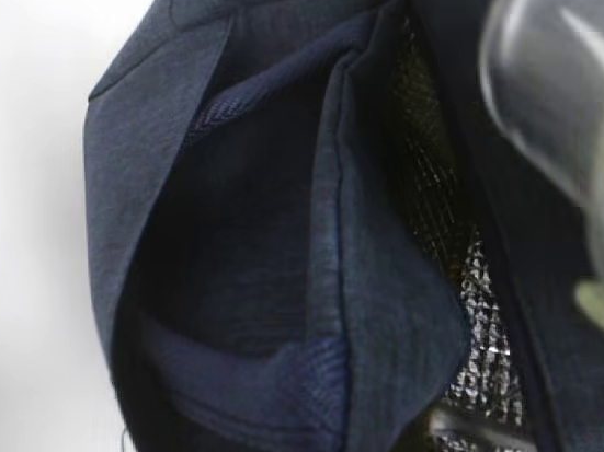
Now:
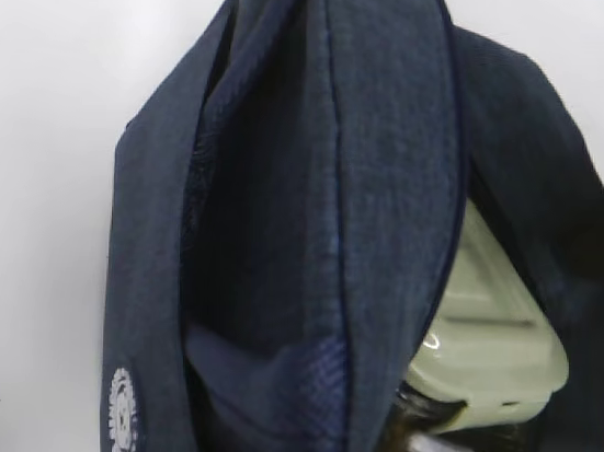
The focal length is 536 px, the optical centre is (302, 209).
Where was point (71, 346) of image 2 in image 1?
[82, 292]
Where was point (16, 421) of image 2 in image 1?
[39, 371]
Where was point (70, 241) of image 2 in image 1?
[64, 184]
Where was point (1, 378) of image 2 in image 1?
[17, 330]
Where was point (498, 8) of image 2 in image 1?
out of view
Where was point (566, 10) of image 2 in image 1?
out of view
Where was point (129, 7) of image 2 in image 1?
out of view
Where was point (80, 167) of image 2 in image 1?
[62, 104]
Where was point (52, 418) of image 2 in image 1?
[73, 365]
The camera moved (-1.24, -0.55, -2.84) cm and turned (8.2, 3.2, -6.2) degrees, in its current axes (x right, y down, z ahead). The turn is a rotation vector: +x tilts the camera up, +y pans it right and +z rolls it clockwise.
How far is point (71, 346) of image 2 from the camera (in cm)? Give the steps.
Match in image 1: (82, 292)
Lens distortion: small
Corrected for the turn = (82, 292) rotated by (-8.2, -3.2, 6.2) degrees = (26, 348)
Shift in x = 26 − 71 = -45 px
Pixels from centre = 26 − 302 = -276 px
Depth = (focal length × move right − pixels from centre × move ahead) ÷ shift = (536 × (-1.24) − (-276) × (-2.84)) ÷ (-45) = (-664.64 − 783.84) ÷ (-45) = -1448.48 ÷ (-45) = 32.2 cm
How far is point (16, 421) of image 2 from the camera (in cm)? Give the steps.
Match in image 1: (39, 371)
Lens distortion: small
Corrected for the turn = (39, 371) rotated by (-8.2, -3.2, 6.2) degrees = (-37, 431)
Shift in x = -37 − 16 = -53 px
Pixels from centre = -37 − 302 = -339 px
Depth = (focal length × move right − pixels from centre × move ahead) ÷ shift = (536 × (-1.24) − (-339) × (-2.84)) ÷ (-53) = (-664.64 − 962.76) ÷ (-53) = -1627.4 ÷ (-53) = 30.7 cm
